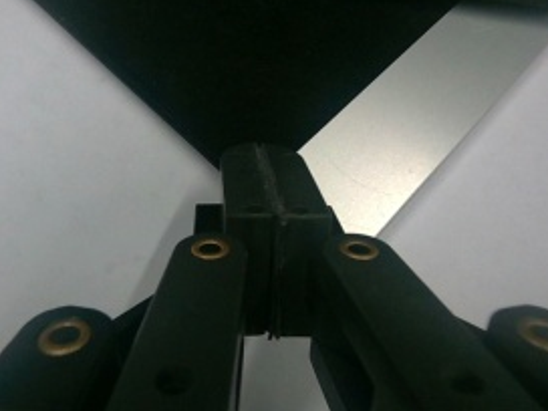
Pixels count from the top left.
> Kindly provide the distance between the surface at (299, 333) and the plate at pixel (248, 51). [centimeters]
approx. 8.0 centimeters
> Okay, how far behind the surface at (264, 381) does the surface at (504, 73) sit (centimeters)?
approx. 4.8 centimeters
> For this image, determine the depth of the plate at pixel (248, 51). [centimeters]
approx. 12.4 centimeters
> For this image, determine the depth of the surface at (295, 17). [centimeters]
approx. 13.3 centimeters
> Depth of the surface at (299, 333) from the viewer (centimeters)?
approx. 8.2 centimeters
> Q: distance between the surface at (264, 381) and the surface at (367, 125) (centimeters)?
approx. 7.6 centimeters
